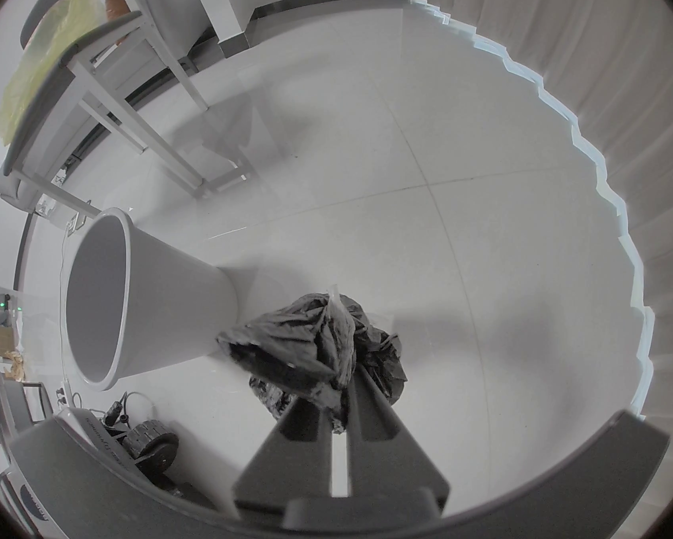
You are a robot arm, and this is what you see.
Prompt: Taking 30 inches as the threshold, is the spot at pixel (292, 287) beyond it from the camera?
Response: no

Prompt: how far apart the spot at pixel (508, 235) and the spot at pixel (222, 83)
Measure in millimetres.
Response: ~1085 millimetres

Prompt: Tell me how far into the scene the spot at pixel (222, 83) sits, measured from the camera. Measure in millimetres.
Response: ~576 millimetres

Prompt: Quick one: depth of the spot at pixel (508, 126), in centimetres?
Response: ~39 centimetres

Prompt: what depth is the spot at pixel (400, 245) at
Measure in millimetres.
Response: ~364 millimetres

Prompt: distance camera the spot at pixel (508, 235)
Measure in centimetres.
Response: ~34 centimetres

